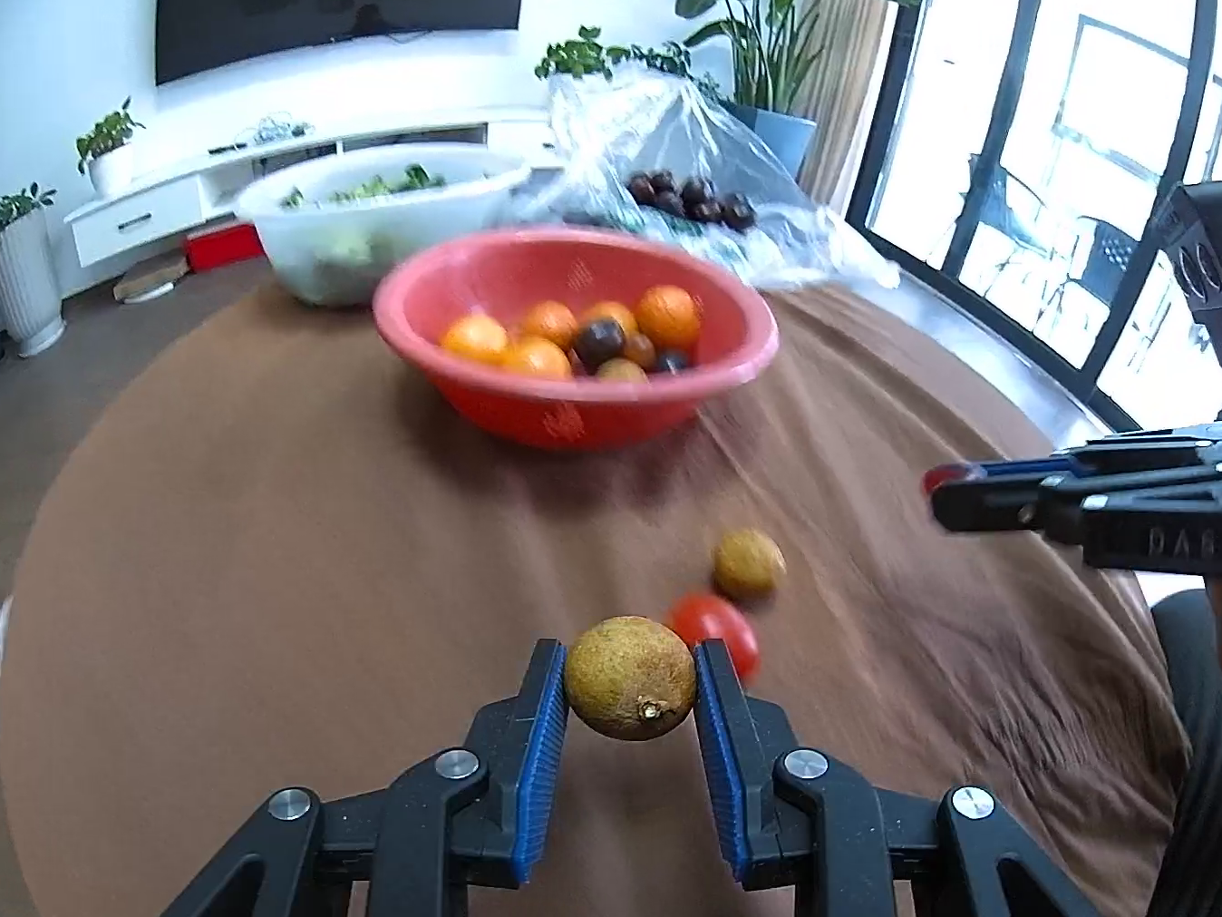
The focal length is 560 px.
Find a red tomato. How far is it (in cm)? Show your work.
Pixel: (703, 615)
Opposite edges: (676, 603), (759, 656)
Apparent span = √((759 - 676)² + (656 - 603)²) = 98 px
True span ≈ 3.2 cm
Depth = focal length × true span / apparent span = 560 × 3.2 / 98 = 18.3 cm
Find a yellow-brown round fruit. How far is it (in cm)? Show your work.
Pixel: (628, 672)
Opposite edges: (629, 617), (629, 739)
Apparent span = 739 - 617 = 122 px
True span ≈ 2.6 cm
Depth = focal length × true span / apparent span = 560 × 2.6 / 122 = 11.9 cm
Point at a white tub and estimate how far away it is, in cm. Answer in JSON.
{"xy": [331, 255], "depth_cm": 29.7}
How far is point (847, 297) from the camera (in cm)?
47.5
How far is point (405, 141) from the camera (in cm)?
157.5
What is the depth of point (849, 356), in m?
0.380
